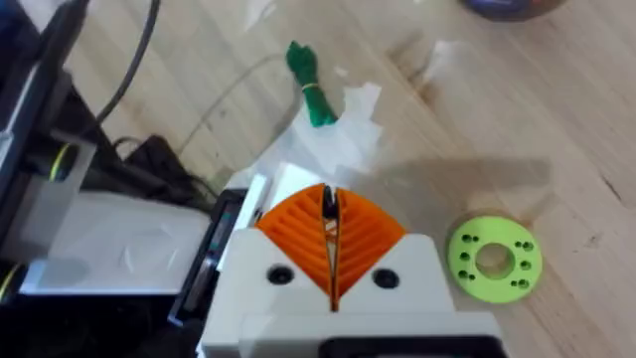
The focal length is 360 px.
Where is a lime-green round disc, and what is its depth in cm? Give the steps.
Location: (484, 230)
Endpoints: (494, 216), (494, 302)
Apparent size = 302 - 216 = 86 px
Real size ~ 8.9 cm
Depth = focal length * real size / apparent size = 360 * 8.9 / 86 = 37.3 cm
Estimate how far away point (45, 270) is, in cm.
18.6
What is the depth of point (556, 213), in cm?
37.2
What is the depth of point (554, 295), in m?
0.375
